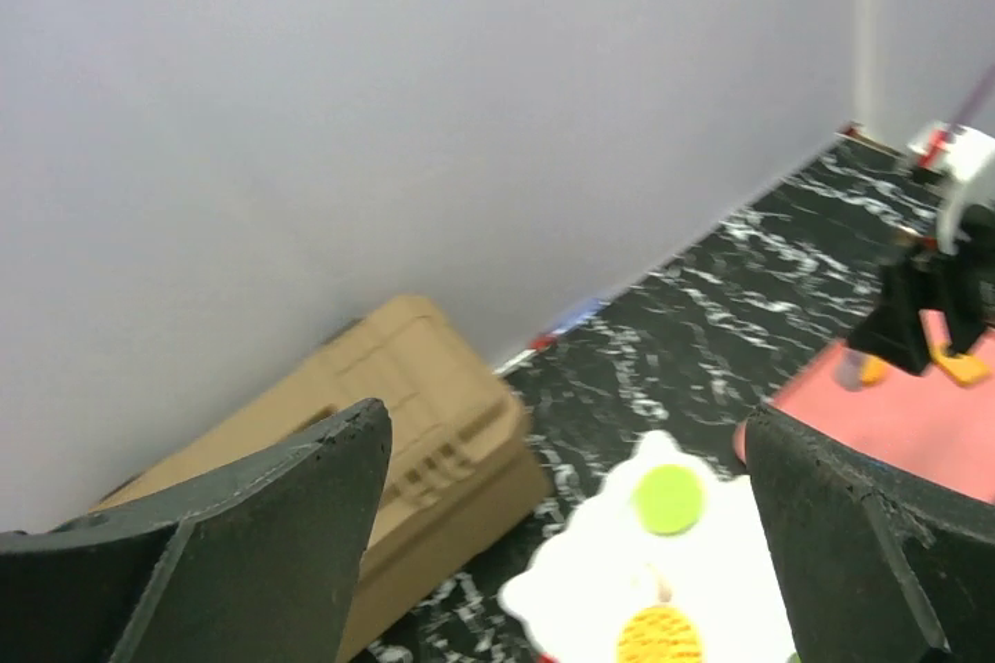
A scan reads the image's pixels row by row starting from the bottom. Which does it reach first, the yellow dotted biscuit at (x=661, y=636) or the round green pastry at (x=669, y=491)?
The yellow dotted biscuit.
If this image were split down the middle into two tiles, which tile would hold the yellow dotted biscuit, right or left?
Right.
